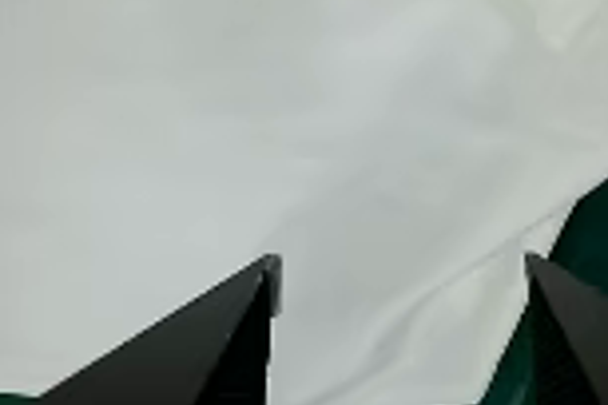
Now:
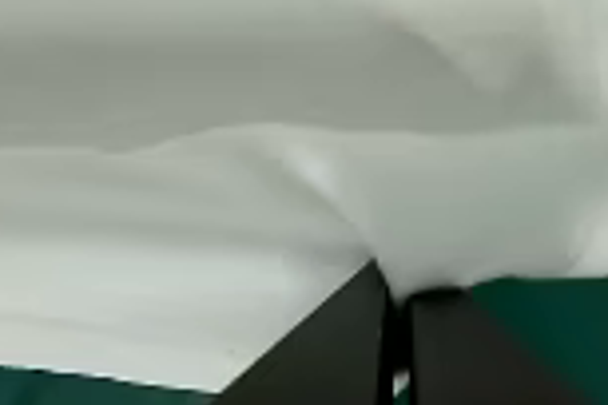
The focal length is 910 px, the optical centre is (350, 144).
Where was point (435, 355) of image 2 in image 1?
on the gripper
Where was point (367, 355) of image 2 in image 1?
on the gripper
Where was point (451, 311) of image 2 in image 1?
on the gripper
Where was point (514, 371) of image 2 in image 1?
on the gripper
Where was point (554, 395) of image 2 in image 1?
on the gripper
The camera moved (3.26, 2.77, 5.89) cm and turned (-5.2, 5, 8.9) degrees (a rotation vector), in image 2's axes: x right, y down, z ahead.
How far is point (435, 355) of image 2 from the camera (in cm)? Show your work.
In image 1: it moves with the camera, so can't triangulate
Depth by eye ≈ 12.4 cm
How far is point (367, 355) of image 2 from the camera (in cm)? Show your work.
In image 1: it moves with the camera, so can't triangulate
Depth by eye ≈ 12.5 cm
